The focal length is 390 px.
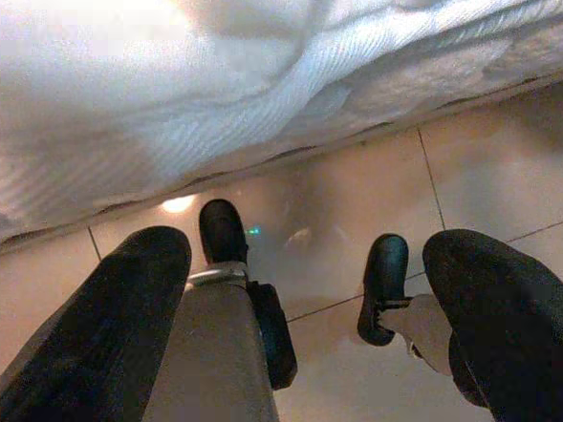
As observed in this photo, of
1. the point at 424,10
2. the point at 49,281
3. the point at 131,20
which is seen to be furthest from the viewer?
the point at 49,281

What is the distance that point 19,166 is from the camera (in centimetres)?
7.7

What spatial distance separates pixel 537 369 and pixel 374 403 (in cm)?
68.1

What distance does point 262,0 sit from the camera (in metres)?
0.070

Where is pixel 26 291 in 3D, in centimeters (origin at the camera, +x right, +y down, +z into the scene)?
(-38.1, 12.1, 57.5)

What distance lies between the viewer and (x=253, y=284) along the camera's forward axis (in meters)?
0.305

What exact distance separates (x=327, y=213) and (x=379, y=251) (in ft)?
0.356

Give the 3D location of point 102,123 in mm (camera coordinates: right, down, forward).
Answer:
(-35, -17, 76)

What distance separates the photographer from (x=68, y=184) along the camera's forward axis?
0.086 m

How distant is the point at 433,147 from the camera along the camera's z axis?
0.642 metres

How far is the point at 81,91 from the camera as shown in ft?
0.231

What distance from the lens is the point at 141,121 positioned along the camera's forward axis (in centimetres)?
8.0

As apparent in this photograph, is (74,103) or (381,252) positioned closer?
(74,103)

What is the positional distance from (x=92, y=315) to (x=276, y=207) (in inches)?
21.62

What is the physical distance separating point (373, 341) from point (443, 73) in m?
0.544

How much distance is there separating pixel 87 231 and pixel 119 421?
57.8 centimetres

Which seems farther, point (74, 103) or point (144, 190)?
point (144, 190)

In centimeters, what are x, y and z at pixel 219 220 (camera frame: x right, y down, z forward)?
(-9.5, 1.4, 59.5)

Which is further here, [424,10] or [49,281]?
[49,281]

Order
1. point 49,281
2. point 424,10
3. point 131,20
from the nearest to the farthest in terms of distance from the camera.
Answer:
point 131,20 → point 424,10 → point 49,281

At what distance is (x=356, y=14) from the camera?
9.2 cm

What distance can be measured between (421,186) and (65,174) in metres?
0.627

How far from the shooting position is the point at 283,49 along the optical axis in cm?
8.3
